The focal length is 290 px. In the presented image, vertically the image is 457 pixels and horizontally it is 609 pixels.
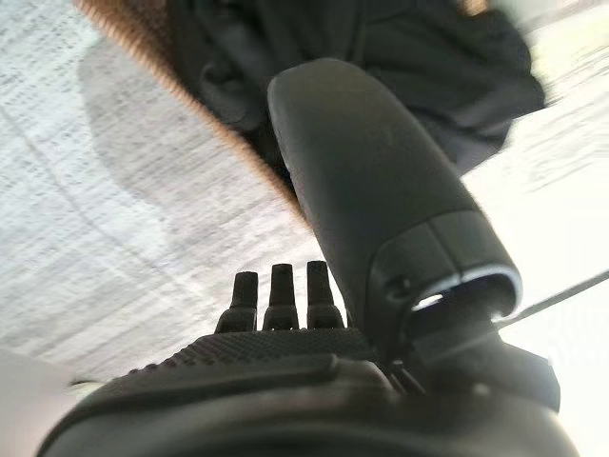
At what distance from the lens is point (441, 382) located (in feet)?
0.165

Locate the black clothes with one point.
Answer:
[409,47]
